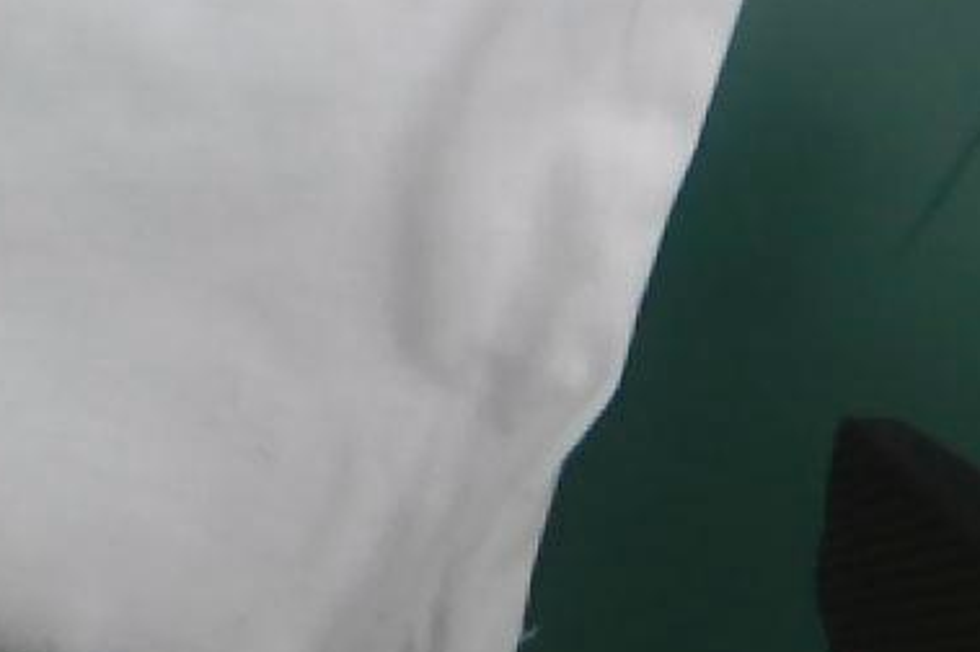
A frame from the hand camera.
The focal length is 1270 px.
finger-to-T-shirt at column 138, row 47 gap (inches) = 3.4
